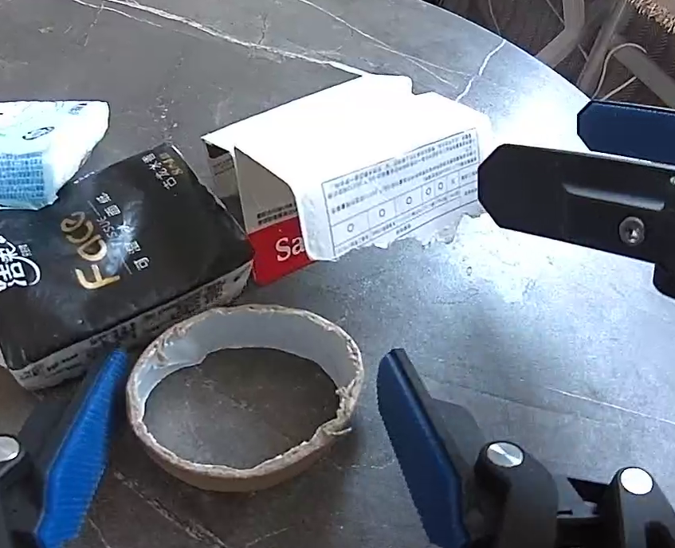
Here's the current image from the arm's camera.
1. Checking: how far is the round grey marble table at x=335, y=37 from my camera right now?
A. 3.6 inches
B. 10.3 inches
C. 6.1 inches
B
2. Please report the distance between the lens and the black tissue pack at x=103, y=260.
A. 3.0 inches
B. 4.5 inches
B
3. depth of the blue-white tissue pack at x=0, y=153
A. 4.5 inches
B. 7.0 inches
A
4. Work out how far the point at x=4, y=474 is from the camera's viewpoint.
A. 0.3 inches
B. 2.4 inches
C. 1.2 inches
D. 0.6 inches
B
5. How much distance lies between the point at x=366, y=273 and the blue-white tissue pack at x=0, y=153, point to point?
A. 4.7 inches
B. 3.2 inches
A
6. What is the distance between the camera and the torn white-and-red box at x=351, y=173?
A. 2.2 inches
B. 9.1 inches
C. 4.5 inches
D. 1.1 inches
C
